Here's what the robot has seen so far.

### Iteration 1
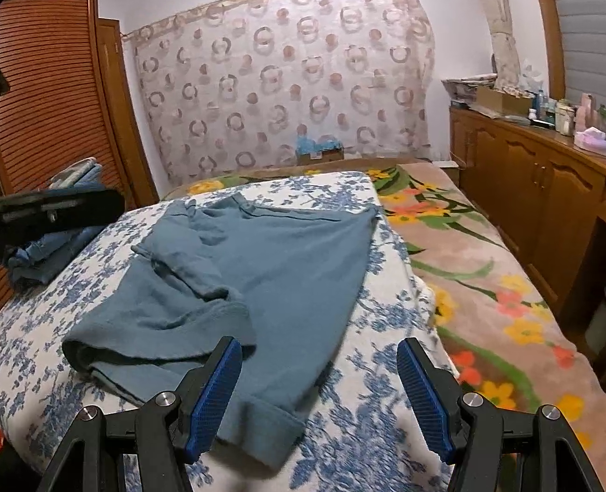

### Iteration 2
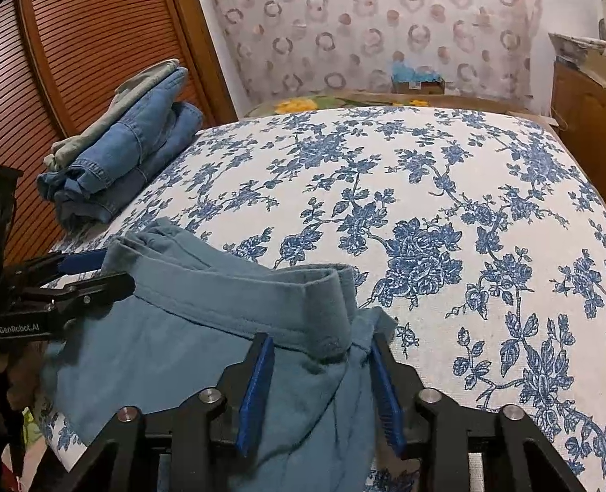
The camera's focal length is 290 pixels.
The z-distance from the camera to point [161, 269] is 0.18 m.
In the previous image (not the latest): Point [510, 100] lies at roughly 1.22 m from the camera.
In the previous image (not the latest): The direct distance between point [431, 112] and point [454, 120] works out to 0.18 m.
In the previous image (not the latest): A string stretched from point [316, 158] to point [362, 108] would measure 0.53 m.
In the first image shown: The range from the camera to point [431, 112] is 1.90 m.
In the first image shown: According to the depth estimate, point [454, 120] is 1.81 m from the camera.
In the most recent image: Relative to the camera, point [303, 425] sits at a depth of 0.10 m.
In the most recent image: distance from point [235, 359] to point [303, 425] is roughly 0.05 m
